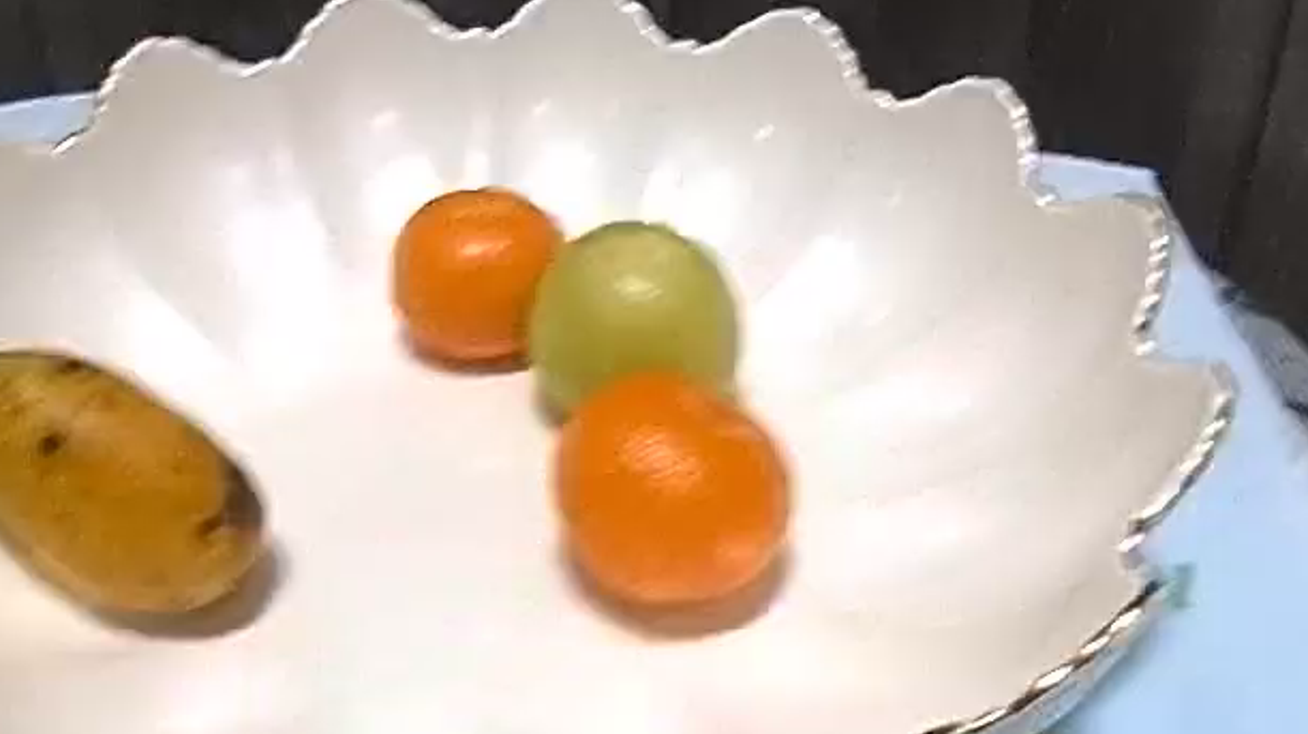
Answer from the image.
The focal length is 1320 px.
From this photo, how wide is the orange near (671, 486)? Reply in plain English.
The real width of the orange near (671, 486) is roughly 4.3 centimetres.
Range to the white scalloped bowl? Reply in plain English.
The camera is separated from the white scalloped bowl by 28.2 centimetres.
